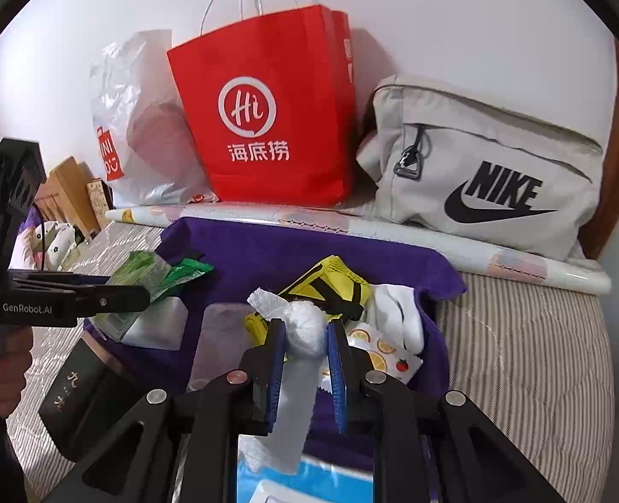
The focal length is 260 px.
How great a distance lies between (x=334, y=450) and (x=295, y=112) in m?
0.325

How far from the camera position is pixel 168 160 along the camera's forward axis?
0.366 m

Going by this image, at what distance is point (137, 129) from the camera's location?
0.308m

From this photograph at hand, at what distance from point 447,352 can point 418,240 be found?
0.126 metres

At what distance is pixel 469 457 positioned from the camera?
0.038m

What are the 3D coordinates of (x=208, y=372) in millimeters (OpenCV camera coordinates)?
(-86, 102, 195)

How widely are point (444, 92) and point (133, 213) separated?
51.3 cm

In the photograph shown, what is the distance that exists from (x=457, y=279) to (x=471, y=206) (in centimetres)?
8.7

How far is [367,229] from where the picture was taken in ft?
0.908

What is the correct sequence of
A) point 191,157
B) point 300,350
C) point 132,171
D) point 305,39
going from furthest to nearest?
point 191,157 → point 132,171 → point 305,39 → point 300,350

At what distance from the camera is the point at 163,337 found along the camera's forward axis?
8.36 inches

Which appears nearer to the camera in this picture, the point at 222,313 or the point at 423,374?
the point at 423,374

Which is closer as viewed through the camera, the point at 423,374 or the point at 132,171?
the point at 423,374

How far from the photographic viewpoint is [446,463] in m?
0.042

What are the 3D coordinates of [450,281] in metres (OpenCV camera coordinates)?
(0.130, 0.027, 0.216)

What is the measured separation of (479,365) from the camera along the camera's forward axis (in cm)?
18.7

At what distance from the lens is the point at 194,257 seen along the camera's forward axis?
1.049 feet

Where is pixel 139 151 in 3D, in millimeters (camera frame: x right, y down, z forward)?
(-262, -158, 326)

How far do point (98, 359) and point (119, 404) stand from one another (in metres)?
0.045

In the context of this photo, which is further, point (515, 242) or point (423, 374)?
point (515, 242)

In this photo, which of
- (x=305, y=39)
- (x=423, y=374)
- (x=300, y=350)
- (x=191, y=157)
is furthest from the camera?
(x=191, y=157)

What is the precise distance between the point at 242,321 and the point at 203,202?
0.262 meters

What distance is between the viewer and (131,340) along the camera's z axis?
213 mm
